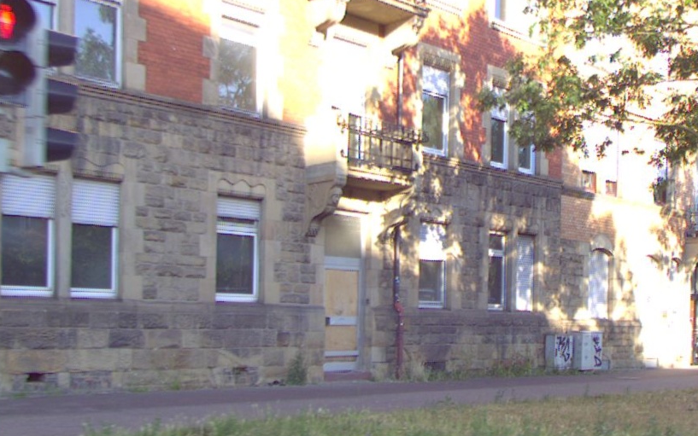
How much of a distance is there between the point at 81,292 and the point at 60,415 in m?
3.73

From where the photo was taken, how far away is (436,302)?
19984mm

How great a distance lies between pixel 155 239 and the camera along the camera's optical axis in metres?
15.3

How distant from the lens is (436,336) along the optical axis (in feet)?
64.0

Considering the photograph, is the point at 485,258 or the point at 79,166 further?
the point at 485,258

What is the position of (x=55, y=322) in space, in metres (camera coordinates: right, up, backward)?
(-4.71, -1.64, -13.92)

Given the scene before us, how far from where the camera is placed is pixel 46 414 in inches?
446

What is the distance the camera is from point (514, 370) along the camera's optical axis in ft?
67.6

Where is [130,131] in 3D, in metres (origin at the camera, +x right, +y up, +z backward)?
(-3.74, 1.39, -15.13)

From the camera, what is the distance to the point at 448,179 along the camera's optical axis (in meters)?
20.2

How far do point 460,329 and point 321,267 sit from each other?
4.32 metres

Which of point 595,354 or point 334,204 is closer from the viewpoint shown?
point 334,204

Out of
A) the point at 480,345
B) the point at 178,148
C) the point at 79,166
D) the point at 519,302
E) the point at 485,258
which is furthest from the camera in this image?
the point at 485,258

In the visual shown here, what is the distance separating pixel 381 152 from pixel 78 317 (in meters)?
7.55

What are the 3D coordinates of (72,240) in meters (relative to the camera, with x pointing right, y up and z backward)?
(-5.48, -0.46, -17.31)

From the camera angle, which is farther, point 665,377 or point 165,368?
point 665,377

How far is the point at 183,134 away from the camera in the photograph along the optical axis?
15782 millimetres

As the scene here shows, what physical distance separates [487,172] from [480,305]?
3182 mm

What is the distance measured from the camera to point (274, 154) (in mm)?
17036

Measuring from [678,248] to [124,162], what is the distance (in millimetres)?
18660

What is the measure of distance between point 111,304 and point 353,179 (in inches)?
222

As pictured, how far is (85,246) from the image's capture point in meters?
16.8

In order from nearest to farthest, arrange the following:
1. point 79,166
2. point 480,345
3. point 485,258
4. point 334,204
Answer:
point 79,166 → point 334,204 → point 480,345 → point 485,258
